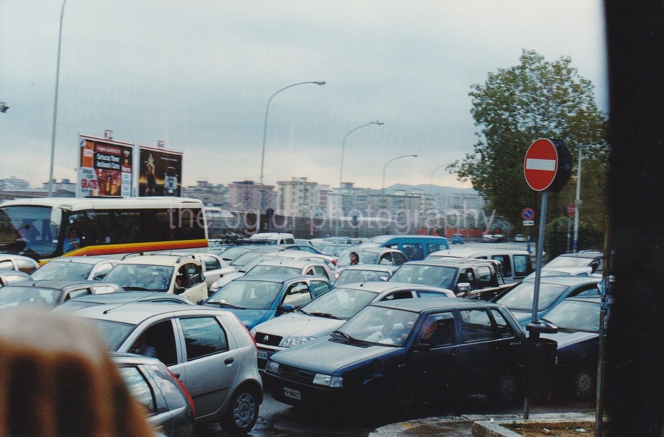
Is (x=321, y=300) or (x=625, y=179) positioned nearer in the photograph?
(x=625, y=179)

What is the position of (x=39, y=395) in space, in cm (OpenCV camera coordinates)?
(-49, 29, 103)

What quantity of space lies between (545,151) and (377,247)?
48.3 feet

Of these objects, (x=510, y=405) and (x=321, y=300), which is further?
(x=321, y=300)

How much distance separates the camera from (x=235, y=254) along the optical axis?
24750mm

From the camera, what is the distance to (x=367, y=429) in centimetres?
724

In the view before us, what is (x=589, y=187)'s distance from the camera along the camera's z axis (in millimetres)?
26938

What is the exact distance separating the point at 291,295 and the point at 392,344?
163 inches

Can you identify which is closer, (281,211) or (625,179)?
(625,179)

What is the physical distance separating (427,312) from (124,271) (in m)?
7.12

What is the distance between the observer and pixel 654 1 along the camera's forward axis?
5.38 m

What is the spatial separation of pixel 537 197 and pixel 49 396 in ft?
89.6

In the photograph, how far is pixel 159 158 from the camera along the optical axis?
136 ft

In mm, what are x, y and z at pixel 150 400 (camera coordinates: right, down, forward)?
(-1197, 1199, 4082)

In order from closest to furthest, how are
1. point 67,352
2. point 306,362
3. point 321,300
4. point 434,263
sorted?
point 67,352
point 306,362
point 321,300
point 434,263

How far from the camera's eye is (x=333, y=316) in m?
10.3

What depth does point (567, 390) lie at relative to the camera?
29.9 feet

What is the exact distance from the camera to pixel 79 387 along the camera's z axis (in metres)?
1.06

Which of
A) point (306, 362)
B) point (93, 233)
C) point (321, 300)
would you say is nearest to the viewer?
point (306, 362)

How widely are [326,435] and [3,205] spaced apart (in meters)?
16.9

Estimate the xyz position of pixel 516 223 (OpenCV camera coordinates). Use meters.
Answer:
(8.02, 0.20, 26.97)

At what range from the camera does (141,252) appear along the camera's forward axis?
22.3 meters

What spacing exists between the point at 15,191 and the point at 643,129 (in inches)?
841
